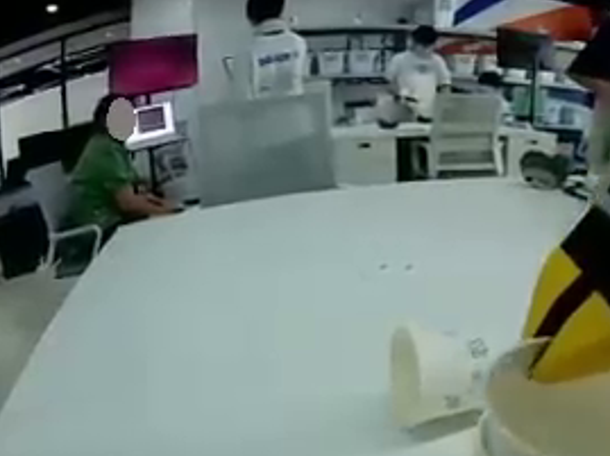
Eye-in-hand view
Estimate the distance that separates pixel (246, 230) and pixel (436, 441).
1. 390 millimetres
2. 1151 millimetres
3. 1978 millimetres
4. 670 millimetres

4

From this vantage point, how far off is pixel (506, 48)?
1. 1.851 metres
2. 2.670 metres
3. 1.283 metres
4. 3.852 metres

4

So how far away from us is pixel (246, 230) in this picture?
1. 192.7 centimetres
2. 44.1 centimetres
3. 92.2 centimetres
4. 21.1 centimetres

3

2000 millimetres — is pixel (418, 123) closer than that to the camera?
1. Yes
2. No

2

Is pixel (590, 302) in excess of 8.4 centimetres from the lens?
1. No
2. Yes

2

